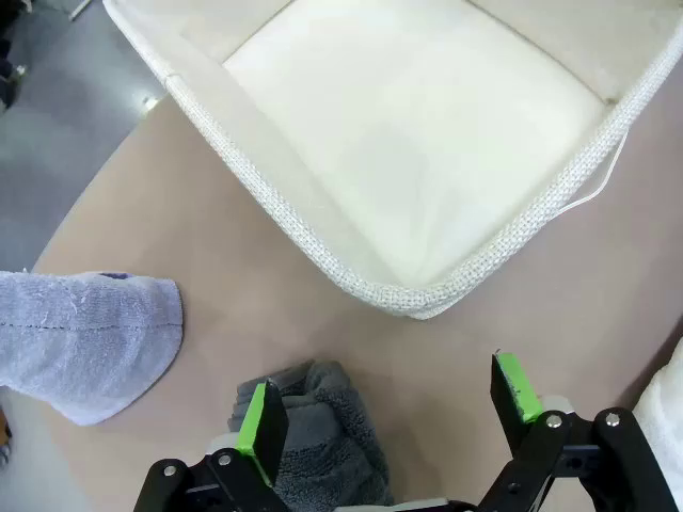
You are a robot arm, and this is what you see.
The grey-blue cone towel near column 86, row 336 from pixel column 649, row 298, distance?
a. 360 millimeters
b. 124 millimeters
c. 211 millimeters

a.

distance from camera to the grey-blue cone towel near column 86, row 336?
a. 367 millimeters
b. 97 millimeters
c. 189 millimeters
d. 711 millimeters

c.

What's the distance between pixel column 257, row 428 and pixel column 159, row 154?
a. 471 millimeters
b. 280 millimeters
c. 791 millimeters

b.

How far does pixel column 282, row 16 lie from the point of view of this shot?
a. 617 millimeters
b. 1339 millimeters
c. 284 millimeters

c.

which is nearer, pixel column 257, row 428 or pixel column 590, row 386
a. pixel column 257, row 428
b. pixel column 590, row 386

a.

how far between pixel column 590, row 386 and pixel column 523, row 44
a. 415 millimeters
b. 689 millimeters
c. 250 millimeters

c.

